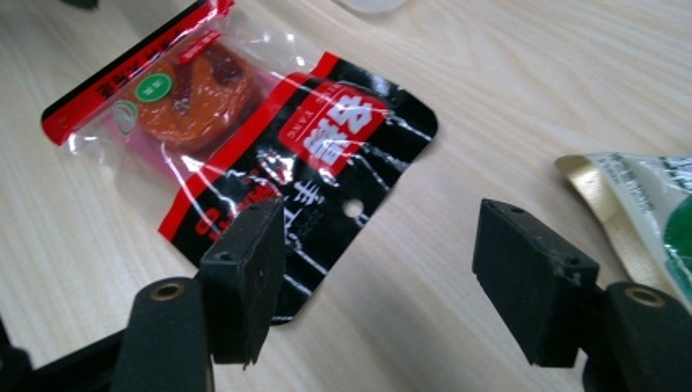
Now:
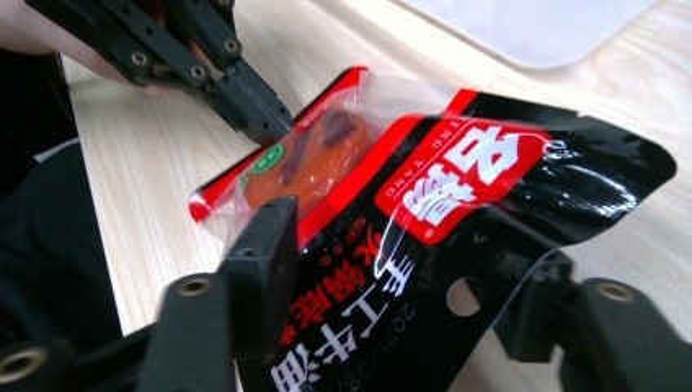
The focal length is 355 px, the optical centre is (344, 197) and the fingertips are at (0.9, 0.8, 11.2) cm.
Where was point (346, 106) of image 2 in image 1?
[225, 43]
